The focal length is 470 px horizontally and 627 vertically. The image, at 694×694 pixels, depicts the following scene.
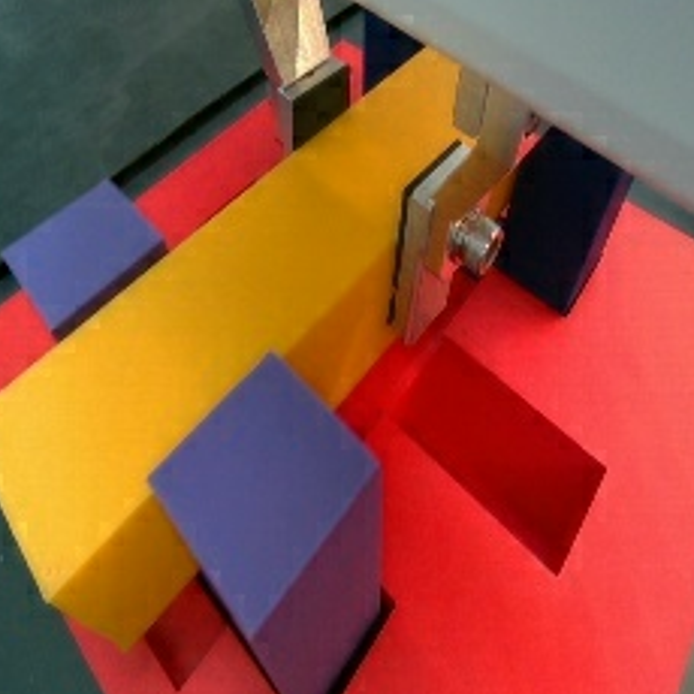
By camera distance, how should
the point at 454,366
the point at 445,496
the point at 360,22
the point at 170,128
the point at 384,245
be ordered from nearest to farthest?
1. the point at 384,245
2. the point at 445,496
3. the point at 454,366
4. the point at 170,128
5. the point at 360,22

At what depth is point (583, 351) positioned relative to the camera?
0.169 metres

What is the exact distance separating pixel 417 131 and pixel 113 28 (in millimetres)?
251

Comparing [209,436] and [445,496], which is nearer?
[209,436]

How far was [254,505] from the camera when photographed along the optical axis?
82mm

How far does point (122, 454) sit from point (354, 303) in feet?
0.186

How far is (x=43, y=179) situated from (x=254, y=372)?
24.9 cm

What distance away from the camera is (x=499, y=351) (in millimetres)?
169

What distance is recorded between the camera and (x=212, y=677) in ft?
0.391

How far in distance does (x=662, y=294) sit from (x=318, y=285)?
0.146m

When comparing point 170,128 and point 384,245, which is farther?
point 170,128

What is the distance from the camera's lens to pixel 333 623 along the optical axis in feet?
0.335

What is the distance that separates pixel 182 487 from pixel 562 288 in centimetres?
14.1

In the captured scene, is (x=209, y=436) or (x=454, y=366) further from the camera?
(x=454, y=366)

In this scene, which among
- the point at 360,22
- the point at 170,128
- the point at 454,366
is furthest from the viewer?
the point at 360,22

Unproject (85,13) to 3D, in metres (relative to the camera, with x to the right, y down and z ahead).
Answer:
(-0.160, -0.154, 0.284)

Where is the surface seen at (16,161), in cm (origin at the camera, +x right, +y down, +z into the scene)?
(-18.9, -8.0, 26.3)

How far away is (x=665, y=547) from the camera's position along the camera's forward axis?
0.449 ft

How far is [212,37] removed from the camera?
329mm

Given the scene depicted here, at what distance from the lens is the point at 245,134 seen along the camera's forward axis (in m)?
0.230

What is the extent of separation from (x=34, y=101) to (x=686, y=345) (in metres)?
0.336

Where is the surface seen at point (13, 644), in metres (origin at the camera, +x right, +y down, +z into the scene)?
(-0.126, 0.084, 0.172)

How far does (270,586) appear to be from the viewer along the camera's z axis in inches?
2.95
